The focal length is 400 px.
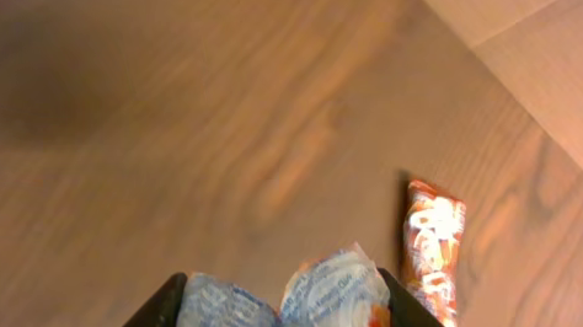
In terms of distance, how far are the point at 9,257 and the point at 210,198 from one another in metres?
0.121

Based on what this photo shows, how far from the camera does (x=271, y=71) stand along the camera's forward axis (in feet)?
1.019

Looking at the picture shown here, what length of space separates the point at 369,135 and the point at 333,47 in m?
0.081

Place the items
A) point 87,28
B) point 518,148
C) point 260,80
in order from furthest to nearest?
point 518,148, point 260,80, point 87,28

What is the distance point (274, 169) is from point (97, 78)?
0.136 metres

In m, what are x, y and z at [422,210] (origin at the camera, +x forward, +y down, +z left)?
(0.313, 0.037, -0.101)

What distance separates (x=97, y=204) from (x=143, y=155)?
42 mm

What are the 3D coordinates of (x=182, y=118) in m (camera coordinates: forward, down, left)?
(0.275, -0.031, 0.076)

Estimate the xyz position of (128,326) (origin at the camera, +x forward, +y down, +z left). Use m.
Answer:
(0.071, 0.029, 0.029)

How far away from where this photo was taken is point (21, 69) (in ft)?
0.791

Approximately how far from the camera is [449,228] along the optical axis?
12.51 inches

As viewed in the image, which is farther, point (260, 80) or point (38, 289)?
point (260, 80)

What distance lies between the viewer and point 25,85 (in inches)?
9.46

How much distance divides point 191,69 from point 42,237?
0.478ft

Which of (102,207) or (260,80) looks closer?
(102,207)

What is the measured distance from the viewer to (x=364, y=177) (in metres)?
0.324

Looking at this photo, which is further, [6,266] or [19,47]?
[19,47]

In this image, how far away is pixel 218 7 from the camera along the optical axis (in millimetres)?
304

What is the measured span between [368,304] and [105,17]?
27.0cm

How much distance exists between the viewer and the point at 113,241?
0.793 feet

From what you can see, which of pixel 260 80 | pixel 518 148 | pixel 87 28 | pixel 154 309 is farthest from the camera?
pixel 518 148

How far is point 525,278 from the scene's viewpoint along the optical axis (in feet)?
1.206

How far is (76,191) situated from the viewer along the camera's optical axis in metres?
0.240
